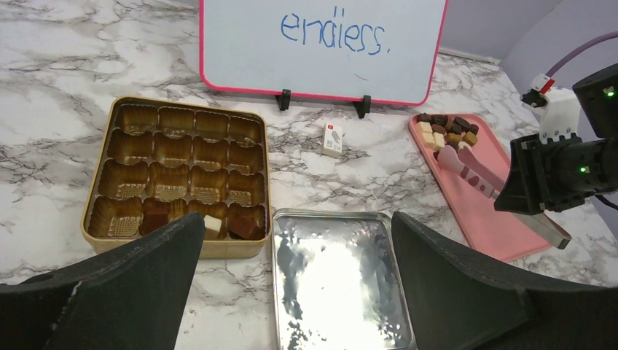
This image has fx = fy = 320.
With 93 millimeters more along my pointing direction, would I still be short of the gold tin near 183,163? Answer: yes
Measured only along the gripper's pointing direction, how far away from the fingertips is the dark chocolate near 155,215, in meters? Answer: 0.102
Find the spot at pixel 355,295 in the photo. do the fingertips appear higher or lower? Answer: higher
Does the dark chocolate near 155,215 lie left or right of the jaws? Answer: left
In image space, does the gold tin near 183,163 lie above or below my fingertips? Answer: above
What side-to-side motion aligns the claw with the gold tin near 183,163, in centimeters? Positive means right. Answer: -14.0
